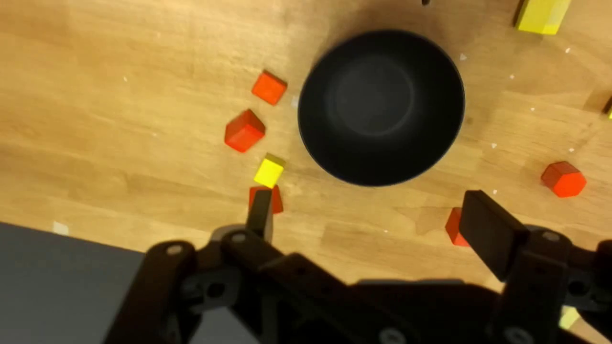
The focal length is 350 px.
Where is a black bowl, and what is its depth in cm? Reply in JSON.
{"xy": [383, 96], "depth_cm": 41.5}
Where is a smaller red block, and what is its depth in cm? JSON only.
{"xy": [279, 208], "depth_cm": 48.5}
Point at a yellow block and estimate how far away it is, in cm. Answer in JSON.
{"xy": [273, 164], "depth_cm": 44.9}
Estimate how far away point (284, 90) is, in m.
0.408
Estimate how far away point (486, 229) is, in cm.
13.9
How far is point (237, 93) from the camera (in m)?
0.430
